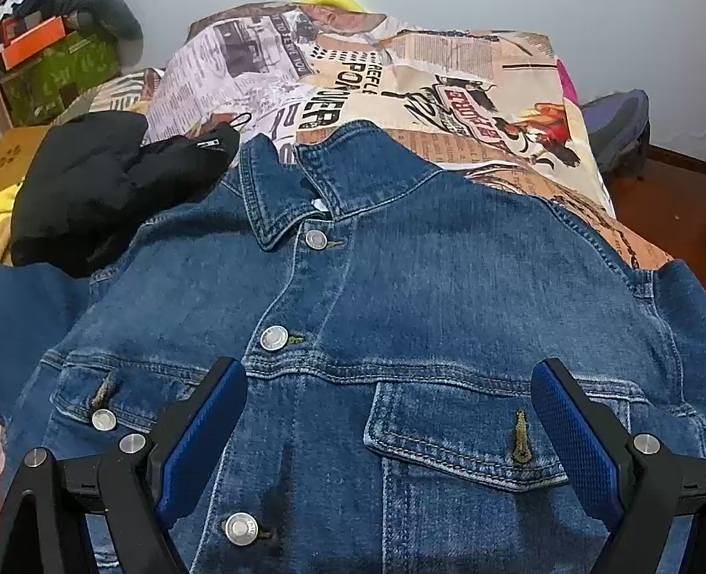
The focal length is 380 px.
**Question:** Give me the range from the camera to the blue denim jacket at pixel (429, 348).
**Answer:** 18.4 cm

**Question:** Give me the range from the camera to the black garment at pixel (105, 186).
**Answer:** 29.0 cm

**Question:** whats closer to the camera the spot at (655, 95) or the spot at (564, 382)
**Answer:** The spot at (564, 382)

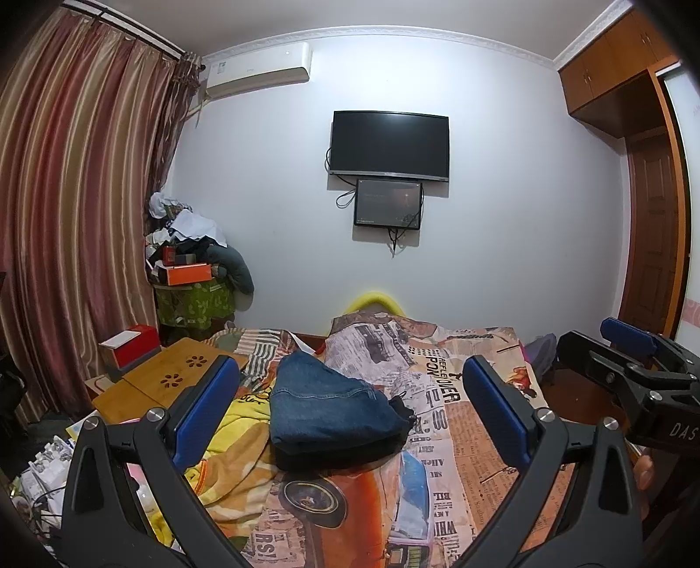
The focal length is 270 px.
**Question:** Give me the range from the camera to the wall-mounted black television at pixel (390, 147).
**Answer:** 145.1 cm

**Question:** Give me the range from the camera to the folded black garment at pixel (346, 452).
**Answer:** 43.6 cm

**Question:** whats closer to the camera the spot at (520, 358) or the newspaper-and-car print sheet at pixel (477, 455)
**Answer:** The newspaper-and-car print sheet at pixel (477, 455)

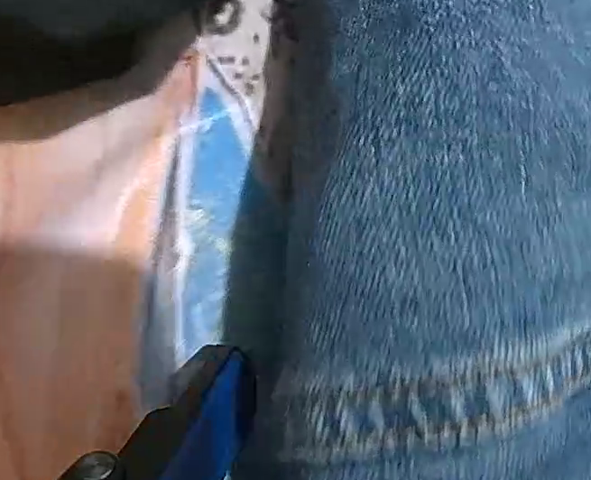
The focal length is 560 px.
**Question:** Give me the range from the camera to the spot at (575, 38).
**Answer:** 9.1 cm

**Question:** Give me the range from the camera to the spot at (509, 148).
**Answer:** 8.7 cm

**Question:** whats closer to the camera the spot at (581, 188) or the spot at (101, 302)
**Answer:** The spot at (581, 188)

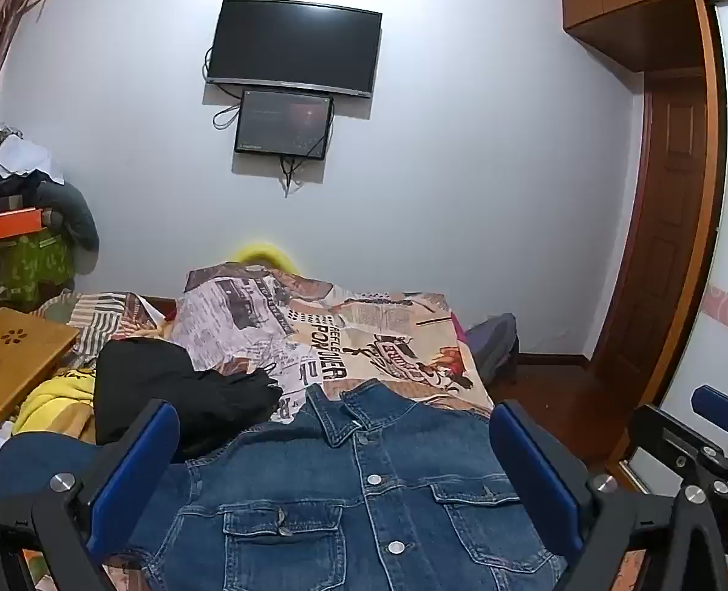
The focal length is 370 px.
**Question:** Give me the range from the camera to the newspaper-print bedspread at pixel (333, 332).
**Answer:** 91.0 cm

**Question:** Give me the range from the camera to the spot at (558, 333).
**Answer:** 213.4 cm

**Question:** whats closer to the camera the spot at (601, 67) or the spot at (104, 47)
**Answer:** The spot at (104, 47)

